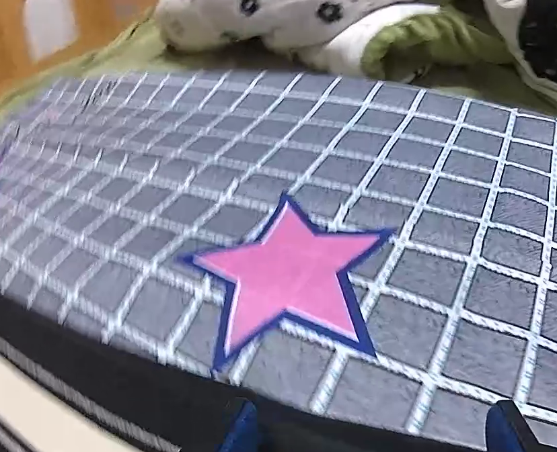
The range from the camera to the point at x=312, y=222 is 25cm.
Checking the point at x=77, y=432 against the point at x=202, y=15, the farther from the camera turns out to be the point at x=202, y=15.
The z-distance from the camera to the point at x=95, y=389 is 17cm.
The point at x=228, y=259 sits 24cm from the camera.
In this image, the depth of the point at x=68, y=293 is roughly 24cm.
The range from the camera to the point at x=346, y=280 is 21cm.
